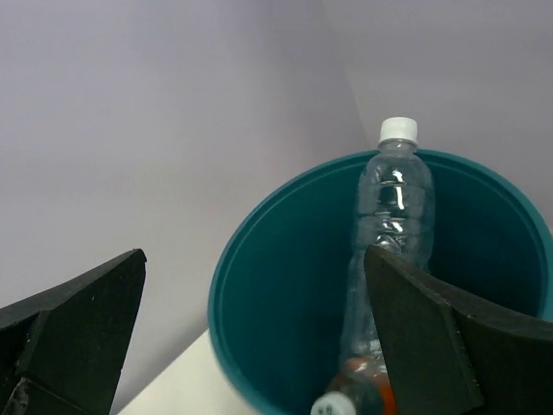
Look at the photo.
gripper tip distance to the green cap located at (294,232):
Not in this picture.
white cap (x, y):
(343,412)
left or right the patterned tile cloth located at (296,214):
Patterned tile cloth not found.
